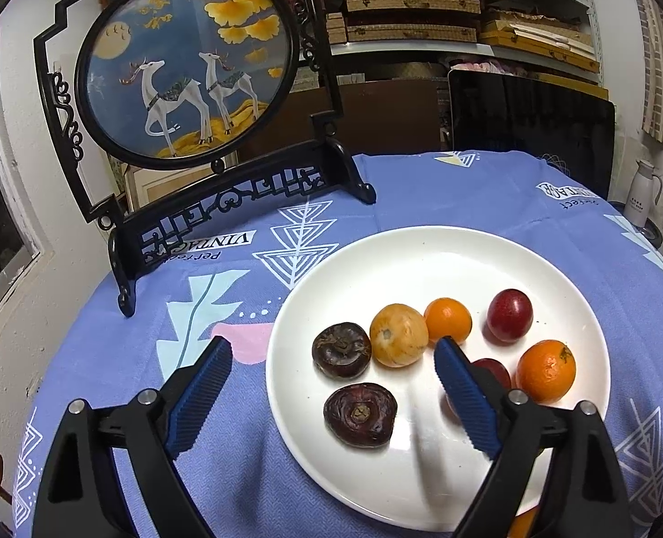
farther of the surface at (106, 149) and the surface at (169, 222) = surface at (169, 222)
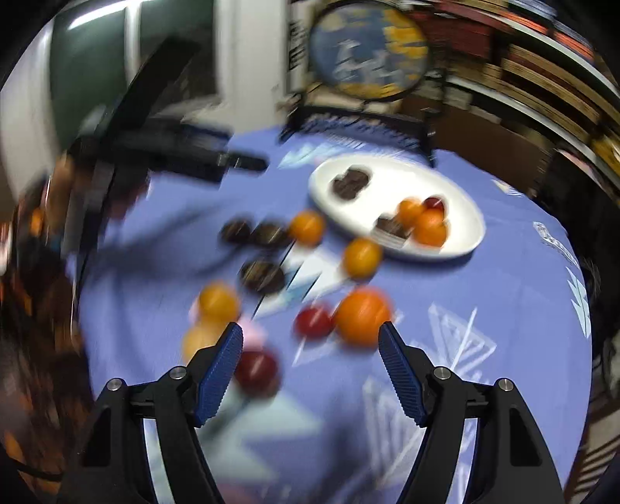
farther of the surface at (236, 268) and the surface at (490, 144) = surface at (490, 144)
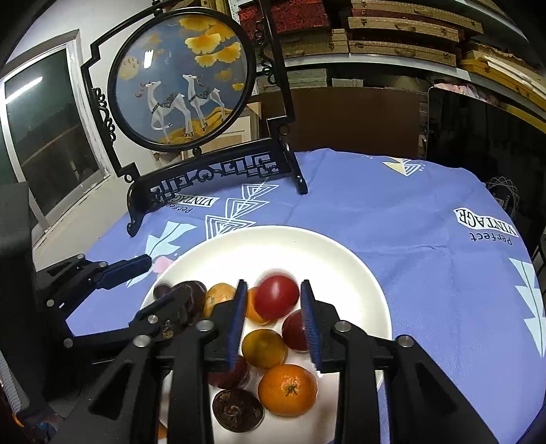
farther of the surface at (383, 125) and the surface at (242, 205) = surface at (383, 125)
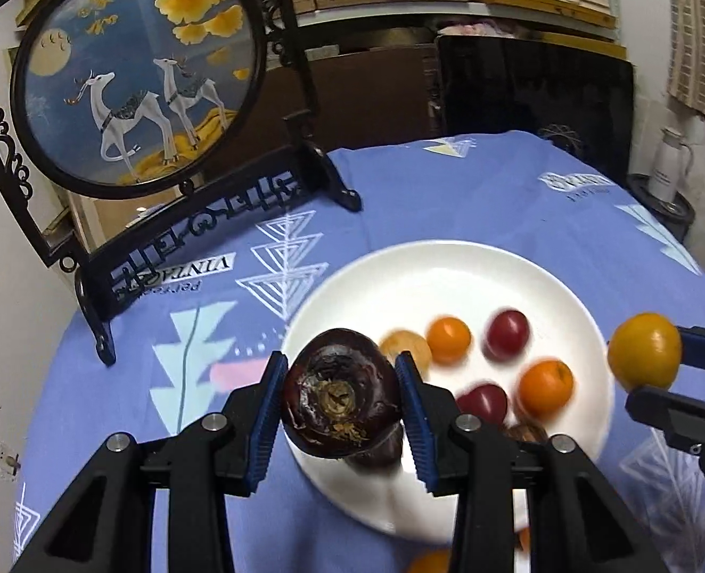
farther of the surface at (338, 278) and the surface at (518, 393) = surface at (338, 278)
